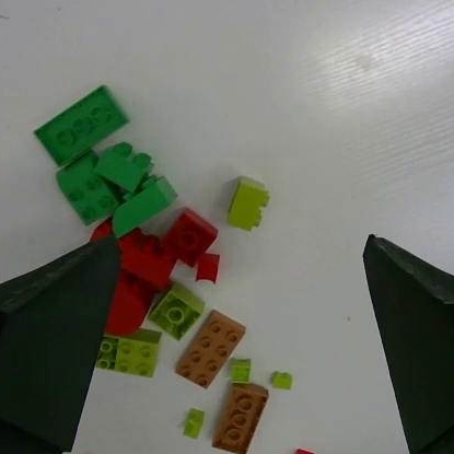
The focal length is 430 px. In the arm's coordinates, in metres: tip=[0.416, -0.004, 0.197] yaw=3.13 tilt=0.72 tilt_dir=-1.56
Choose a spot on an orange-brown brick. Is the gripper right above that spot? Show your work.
Orange-brown brick: pixel (202, 361)
Where the gripper would land: (252, 185)
Error right in the picture ≈ -0.044 m
Error up in the picture ≈ -0.151 m
Picture right, in the arm's axes = (cos(yaw), sin(yaw)) = (cos(3.13), sin(3.13)) = (-1.000, 0.012)
Picture up, in the arm's axes = (-sin(yaw), cos(yaw)) = (-0.012, -1.000)
Move = error right · picture right + error up · picture up = -0.044 · (-1.000, 0.012) + (-0.151) · (-0.012, -1.000) = (0.046, 0.150) m
New position = tip + move = (0.416, -0.004) + (0.046, 0.150) = (0.462, 0.146) m
Distance to move = √(0.046² + 0.150²) = 0.157 m
Lined up (within 0.02 m)? 0.157 ≥ 0.02, so no
